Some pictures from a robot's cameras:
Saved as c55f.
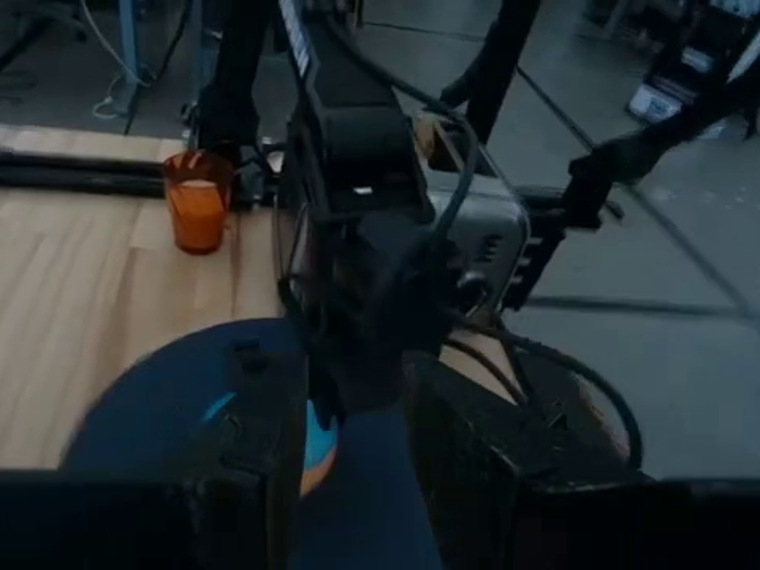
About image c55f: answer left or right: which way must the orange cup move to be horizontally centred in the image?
right

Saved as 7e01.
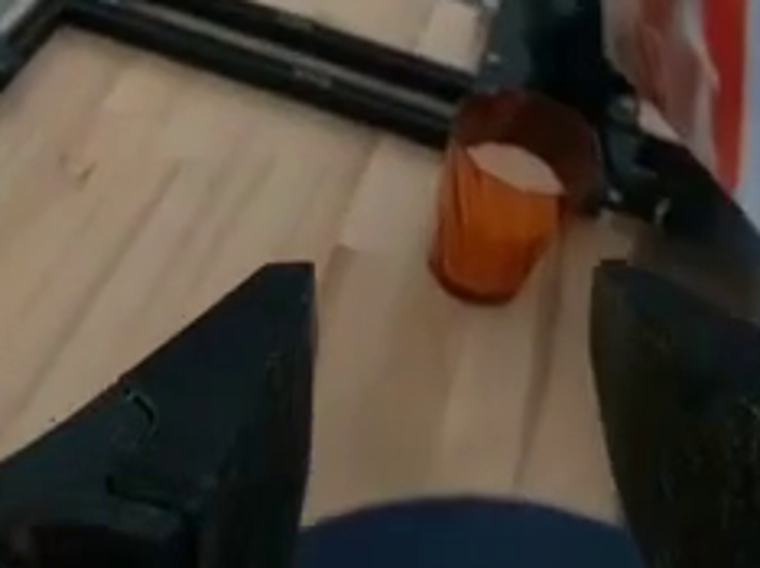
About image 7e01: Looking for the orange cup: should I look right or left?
right

